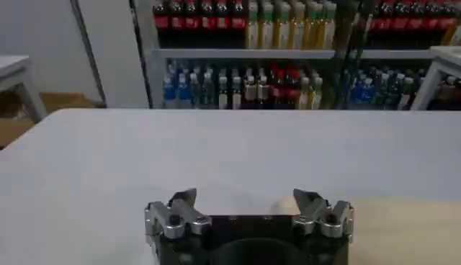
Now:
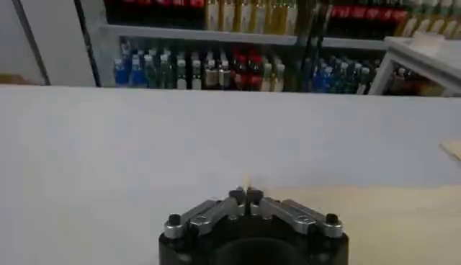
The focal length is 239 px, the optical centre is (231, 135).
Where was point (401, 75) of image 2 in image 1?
[450, 84]
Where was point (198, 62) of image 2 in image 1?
[238, 78]
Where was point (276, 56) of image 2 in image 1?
[313, 70]
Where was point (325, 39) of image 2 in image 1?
[364, 51]
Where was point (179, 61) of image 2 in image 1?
[221, 78]
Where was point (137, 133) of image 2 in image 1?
[207, 147]
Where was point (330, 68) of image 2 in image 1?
[369, 79]
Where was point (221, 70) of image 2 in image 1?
[260, 85]
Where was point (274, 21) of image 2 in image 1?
[312, 37]
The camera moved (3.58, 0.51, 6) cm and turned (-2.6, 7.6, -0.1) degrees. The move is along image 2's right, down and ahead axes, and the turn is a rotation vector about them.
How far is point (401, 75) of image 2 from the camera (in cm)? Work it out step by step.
In image 1: (450, 84)
Lens distortion: small
Without the rotation = (450, 84) rotated by (2.6, -7.6, 0.1) degrees = (400, 79)
Disparity in y = 79 - 75 = 4 px, too small to triangulate
Estimated depth ≈ 130.7 cm
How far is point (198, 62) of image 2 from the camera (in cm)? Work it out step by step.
In image 1: (238, 78)
Lens distortion: small
Without the rotation = (238, 78) rotated by (2.6, -7.6, 0.1) degrees = (206, 66)
Disparity in x = 206 - 198 = 8 px, too small to triangulate
Estimated depth ≈ 117.5 cm
